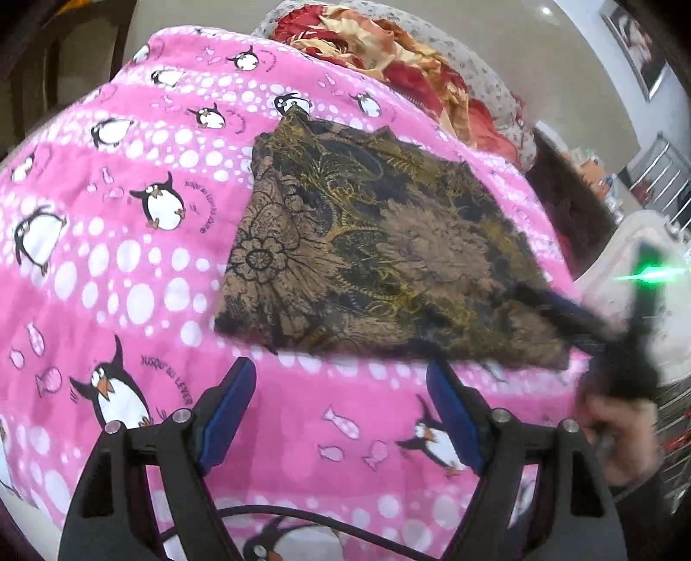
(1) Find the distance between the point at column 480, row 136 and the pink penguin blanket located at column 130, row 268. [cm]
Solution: 110.1 centimetres
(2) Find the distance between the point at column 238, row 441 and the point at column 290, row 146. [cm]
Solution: 23.3 centimetres
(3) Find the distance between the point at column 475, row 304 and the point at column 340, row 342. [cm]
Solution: 14.4 centimetres
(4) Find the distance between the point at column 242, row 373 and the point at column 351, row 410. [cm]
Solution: 7.2 centimetres
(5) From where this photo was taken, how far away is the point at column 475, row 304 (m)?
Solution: 0.224 metres
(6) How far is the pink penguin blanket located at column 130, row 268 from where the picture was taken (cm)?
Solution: 12.2 centimetres
